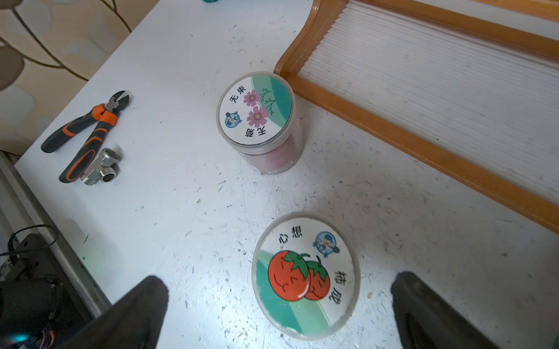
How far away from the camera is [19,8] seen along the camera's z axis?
1.263 feet

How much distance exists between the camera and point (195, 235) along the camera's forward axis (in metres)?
0.327

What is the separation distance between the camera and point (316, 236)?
0.224m

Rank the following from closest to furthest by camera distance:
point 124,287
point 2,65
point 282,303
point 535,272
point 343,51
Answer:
point 282,303, point 535,272, point 124,287, point 343,51, point 2,65

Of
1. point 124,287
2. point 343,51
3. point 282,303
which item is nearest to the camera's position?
point 282,303

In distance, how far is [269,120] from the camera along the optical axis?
23.1 cm

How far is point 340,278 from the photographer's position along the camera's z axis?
210 mm

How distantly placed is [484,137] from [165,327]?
0.443 m

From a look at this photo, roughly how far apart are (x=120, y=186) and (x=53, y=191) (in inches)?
6.38

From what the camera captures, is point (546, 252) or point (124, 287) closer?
point (546, 252)

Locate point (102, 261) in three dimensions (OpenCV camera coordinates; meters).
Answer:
(-0.268, 0.121, 0.357)

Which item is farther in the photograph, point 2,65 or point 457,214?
point 2,65

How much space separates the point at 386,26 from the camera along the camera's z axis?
35.6 centimetres

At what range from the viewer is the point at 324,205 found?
29.1 cm

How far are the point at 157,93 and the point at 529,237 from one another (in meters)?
0.577

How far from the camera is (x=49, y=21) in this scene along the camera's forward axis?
1.372 ft

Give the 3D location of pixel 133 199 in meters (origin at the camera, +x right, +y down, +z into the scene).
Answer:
(-0.237, 0.037, 0.379)

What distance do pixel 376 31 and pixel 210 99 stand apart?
29.0 cm

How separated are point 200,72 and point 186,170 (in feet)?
0.617

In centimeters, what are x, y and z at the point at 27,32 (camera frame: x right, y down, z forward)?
(-46.6, -24.5, 40.4)

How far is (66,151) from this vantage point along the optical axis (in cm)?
46.3

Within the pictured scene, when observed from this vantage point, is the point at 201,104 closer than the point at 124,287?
No

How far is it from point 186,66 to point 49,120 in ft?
1.006
